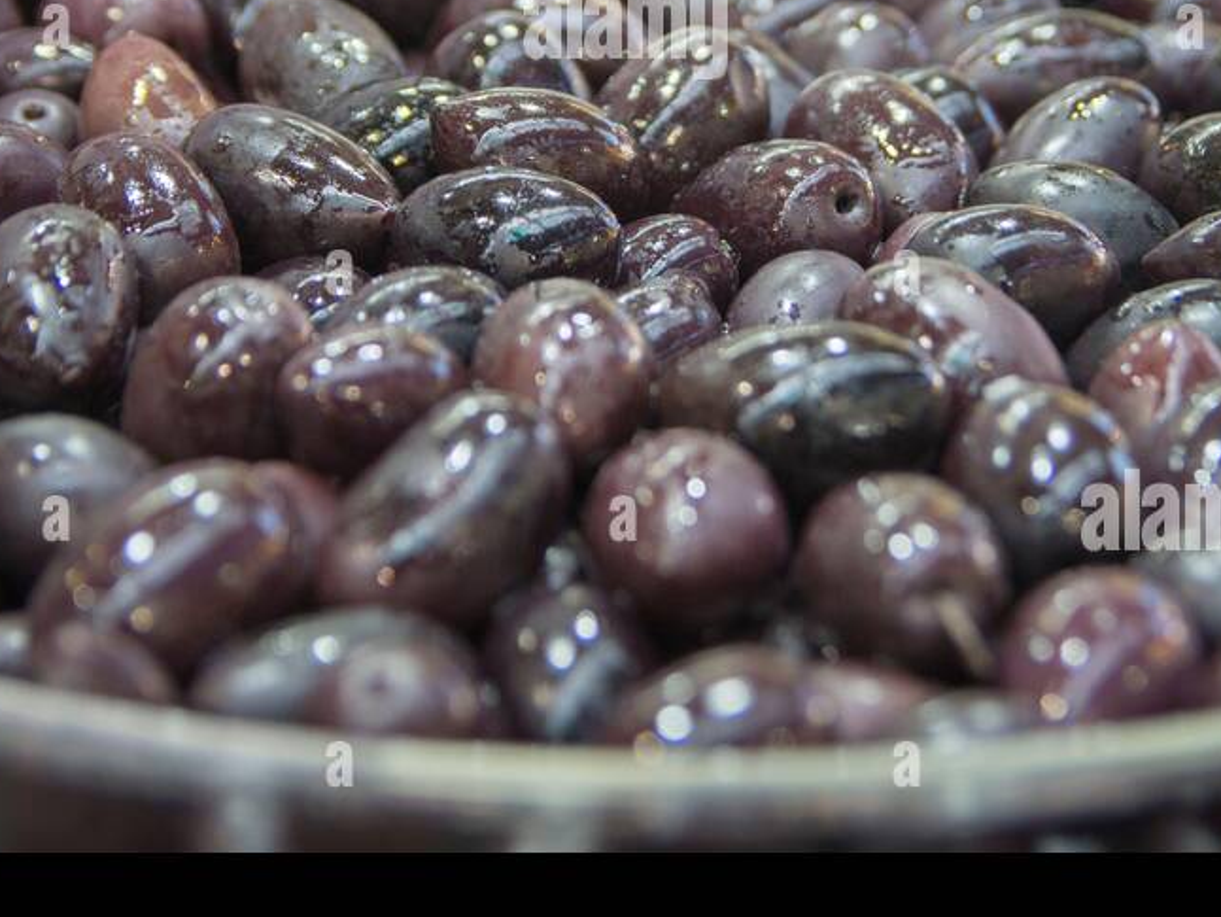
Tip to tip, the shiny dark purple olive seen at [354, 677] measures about 2.5 centimetres.
